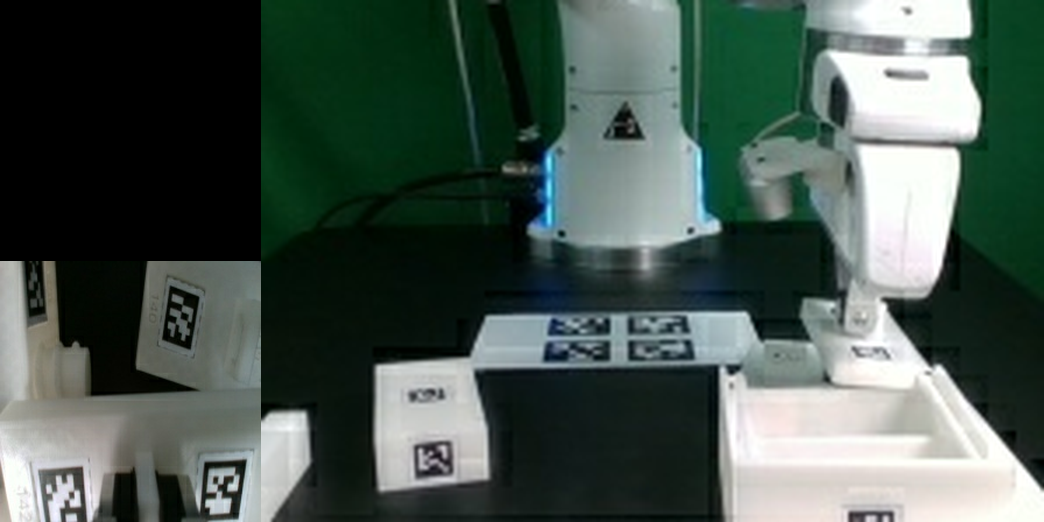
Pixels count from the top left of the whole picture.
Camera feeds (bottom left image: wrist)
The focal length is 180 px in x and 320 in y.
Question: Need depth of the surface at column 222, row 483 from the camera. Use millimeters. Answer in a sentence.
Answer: The range from the camera to the surface at column 222, row 483 is 78 mm.

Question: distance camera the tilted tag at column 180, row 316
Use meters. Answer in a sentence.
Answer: Along the camera's viewing axis, the tilted tag at column 180, row 316 is 0.123 m out.

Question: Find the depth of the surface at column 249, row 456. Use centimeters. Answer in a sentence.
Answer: Along the camera's viewing axis, the surface at column 249, row 456 is 7.6 cm out.

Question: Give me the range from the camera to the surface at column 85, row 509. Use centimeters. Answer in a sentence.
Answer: The surface at column 85, row 509 appears at a camera distance of 7.8 cm.

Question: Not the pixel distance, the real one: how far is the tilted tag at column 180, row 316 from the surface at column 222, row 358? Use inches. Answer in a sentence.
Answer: The real-world distance between the tilted tag at column 180, row 316 and the surface at column 222, row 358 is approximately 1.3 in.

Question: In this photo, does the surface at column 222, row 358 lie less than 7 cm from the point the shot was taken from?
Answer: no

